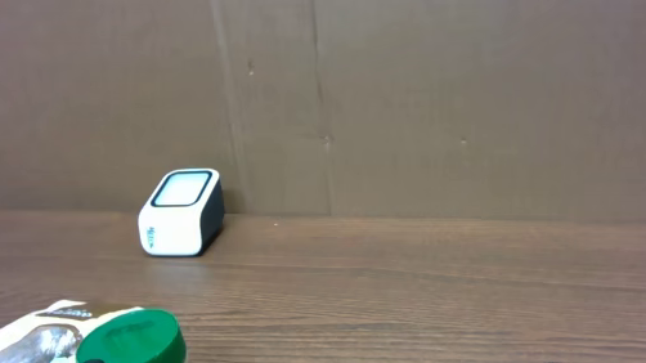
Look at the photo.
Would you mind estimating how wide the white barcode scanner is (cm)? That'd be about 11.1 cm.
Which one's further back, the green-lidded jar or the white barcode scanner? I'd go with the white barcode scanner.
